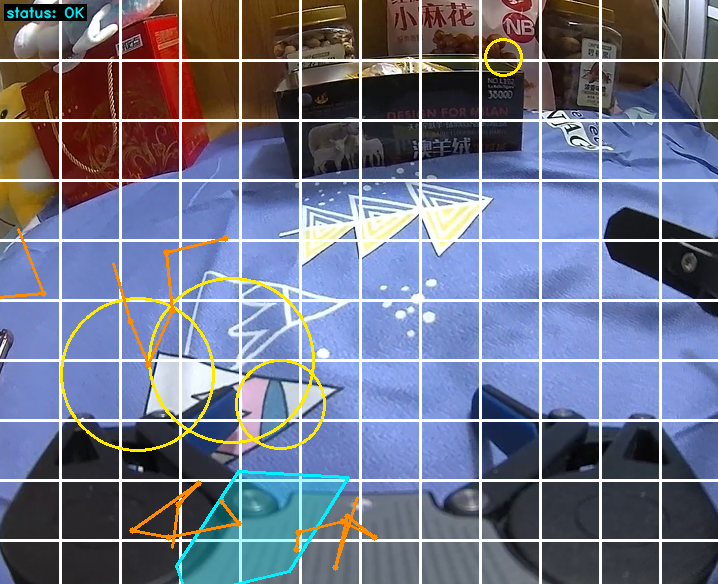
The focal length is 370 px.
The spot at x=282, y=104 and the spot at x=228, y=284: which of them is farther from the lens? The spot at x=282, y=104, by depth.
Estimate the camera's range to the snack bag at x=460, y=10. The camera is 32.7 centimeters from the snack bag at x=460, y=10.
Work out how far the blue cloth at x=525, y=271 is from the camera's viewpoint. The depth is 18.8 centimeters.
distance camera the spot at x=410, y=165 About 28.4 centimeters.
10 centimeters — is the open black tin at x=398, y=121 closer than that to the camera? no
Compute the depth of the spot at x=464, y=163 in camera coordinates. Looks like 27.9 centimeters.
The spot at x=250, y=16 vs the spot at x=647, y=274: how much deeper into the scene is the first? 28.0 centimeters farther.
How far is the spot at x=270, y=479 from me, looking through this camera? 13.2 centimeters.
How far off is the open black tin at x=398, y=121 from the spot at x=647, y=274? Approximately 22.6 centimeters.
